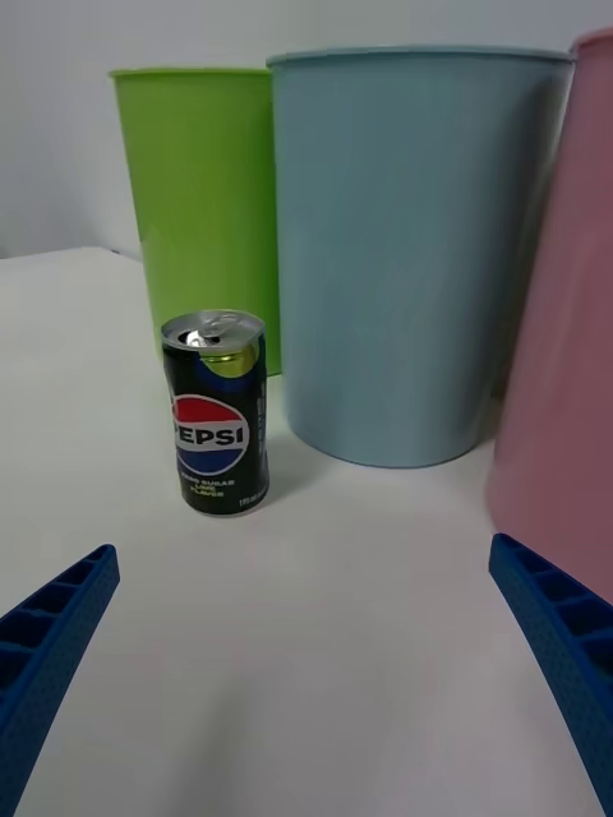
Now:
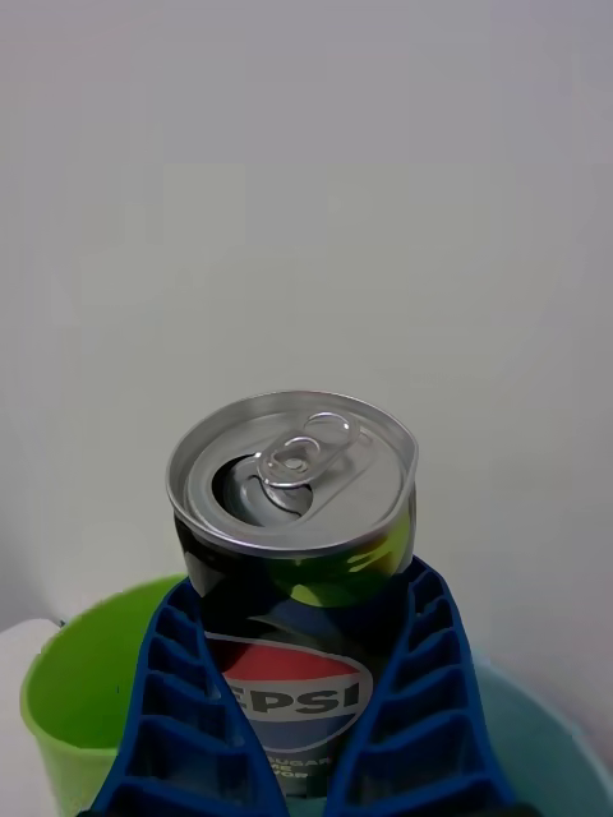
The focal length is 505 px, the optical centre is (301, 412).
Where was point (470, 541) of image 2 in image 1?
out of view
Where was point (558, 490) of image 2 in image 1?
out of view
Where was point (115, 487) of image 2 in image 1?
[175, 42]
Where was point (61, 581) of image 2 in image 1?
[114, 196]
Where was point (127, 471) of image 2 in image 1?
[188, 15]
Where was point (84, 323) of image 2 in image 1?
out of view
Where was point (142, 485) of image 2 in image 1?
[202, 27]
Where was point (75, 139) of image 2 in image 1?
out of view
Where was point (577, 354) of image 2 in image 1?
out of view
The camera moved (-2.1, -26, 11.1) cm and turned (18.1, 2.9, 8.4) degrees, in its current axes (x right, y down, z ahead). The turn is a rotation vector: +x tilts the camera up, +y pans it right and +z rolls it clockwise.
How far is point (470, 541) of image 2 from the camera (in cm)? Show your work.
Match in image 1: out of view, so can't triangulate
Depth by eye ≈ 26.8 cm
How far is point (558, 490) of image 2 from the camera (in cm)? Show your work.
Match in image 1: out of view, so can't triangulate
Depth by eye ≈ 23.3 cm
